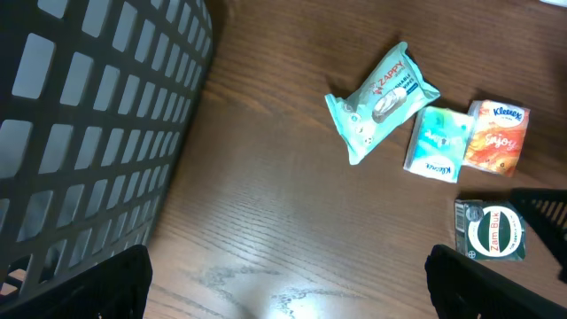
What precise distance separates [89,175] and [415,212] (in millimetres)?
321

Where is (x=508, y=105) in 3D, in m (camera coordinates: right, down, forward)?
(0.231, -0.056, 0.295)

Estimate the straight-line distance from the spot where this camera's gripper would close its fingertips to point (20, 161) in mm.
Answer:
124

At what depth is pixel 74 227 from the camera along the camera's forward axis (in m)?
0.18

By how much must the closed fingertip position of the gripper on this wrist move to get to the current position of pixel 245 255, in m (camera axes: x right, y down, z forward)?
(-0.048, 0.084, 0.258)

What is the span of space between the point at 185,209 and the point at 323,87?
225mm

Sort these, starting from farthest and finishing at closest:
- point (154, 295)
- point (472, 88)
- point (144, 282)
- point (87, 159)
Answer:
point (154, 295) → point (472, 88) → point (87, 159) → point (144, 282)

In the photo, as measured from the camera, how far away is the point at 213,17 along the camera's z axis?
13.60 inches

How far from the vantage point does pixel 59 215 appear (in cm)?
16.3

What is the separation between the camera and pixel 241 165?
13.76 inches

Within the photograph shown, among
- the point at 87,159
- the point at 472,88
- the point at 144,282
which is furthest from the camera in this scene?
the point at 472,88

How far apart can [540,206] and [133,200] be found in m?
0.36

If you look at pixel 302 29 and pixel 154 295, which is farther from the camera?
pixel 154 295

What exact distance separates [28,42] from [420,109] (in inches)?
12.62

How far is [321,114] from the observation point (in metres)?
0.34

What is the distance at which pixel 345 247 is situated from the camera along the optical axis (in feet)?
1.13

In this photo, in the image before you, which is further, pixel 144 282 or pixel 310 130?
pixel 310 130

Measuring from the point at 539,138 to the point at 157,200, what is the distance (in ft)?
1.45

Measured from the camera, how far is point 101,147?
18.2 centimetres

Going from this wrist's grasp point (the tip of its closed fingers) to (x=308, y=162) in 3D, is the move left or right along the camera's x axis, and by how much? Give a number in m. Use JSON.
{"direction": "right", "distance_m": 0.028}

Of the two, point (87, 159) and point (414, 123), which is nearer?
point (87, 159)

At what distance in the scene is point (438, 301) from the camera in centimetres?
8.5

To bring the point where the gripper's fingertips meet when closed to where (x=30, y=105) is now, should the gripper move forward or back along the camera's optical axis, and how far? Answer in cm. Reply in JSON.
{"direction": "forward", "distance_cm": 2.5}

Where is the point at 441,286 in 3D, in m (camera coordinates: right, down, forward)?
(0.045, 0.036, 0.082)

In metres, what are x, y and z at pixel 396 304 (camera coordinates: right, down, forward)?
(0.133, 0.173, 0.342)

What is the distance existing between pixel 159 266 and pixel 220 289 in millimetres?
82

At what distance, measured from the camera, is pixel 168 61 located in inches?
9.21
